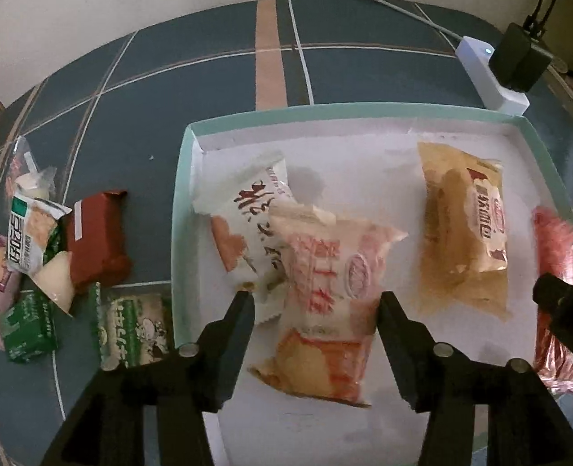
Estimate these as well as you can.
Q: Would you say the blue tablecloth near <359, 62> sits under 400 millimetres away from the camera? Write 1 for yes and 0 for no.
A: 1
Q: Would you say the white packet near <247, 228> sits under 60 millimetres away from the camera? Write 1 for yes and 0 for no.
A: 0
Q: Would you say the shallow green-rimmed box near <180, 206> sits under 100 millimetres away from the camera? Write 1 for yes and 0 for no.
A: 0
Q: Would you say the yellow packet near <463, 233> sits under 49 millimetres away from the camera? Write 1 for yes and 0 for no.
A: 0
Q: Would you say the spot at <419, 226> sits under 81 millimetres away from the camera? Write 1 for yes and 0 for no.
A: 0
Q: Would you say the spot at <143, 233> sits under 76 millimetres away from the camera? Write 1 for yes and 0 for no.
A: 0
